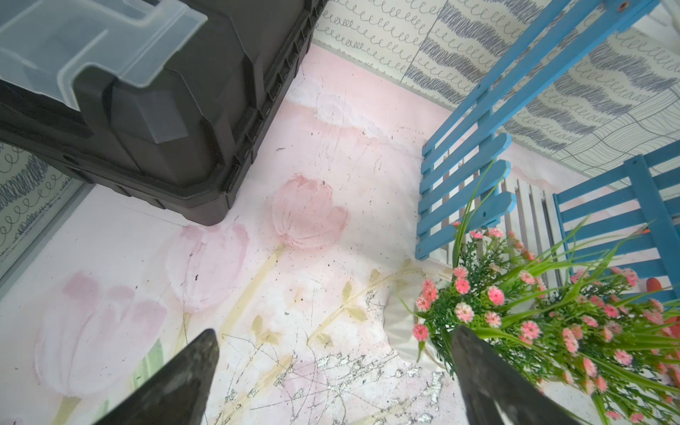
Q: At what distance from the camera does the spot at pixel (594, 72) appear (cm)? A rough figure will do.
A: 43
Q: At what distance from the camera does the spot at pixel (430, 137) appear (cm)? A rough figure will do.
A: 47
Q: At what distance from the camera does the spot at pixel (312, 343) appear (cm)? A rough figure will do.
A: 28
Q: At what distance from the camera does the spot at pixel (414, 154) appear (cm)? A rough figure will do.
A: 44
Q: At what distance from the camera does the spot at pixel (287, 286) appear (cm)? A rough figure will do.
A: 29
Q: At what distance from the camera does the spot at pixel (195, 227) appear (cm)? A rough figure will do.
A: 29
